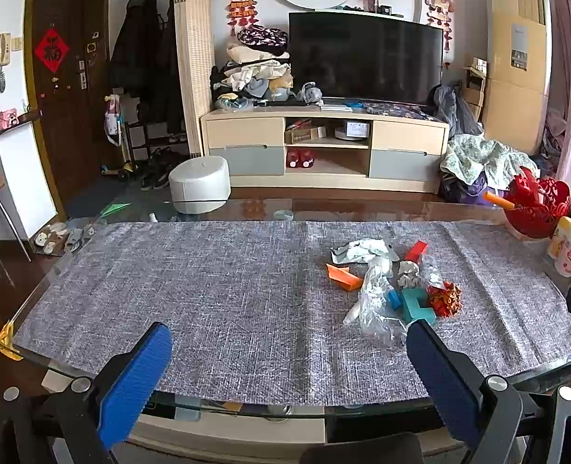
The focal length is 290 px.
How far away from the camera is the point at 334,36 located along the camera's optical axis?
5.150 ft

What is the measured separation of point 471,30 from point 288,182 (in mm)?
1897

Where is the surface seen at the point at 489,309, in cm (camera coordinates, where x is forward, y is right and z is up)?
(36.2, 32.1, -11.9)

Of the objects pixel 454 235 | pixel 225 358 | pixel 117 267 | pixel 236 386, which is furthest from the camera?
pixel 454 235

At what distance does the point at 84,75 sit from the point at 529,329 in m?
2.908

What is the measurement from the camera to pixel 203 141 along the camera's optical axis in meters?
1.623

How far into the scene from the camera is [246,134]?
160.5cm

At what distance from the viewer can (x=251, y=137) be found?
1.613 m

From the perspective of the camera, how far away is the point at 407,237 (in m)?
0.545

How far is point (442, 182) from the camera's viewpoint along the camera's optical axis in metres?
1.564

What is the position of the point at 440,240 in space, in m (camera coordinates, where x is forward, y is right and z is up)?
(0.535, 0.318, -0.015)

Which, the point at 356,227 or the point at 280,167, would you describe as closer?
the point at 356,227

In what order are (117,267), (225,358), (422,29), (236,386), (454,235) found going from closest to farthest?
(236,386)
(225,358)
(117,267)
(454,235)
(422,29)

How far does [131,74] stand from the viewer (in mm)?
1667

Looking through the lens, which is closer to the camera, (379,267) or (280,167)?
(379,267)

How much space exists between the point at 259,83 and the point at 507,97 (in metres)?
1.683

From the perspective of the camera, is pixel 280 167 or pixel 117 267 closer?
pixel 117 267

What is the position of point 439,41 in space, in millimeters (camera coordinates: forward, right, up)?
(1495, 1063, 1351)

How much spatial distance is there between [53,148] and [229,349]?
2316 millimetres

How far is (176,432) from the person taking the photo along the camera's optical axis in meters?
0.374

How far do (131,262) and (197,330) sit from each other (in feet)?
0.767

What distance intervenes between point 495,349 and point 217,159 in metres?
1.523

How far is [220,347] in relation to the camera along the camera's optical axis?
34.2 cm
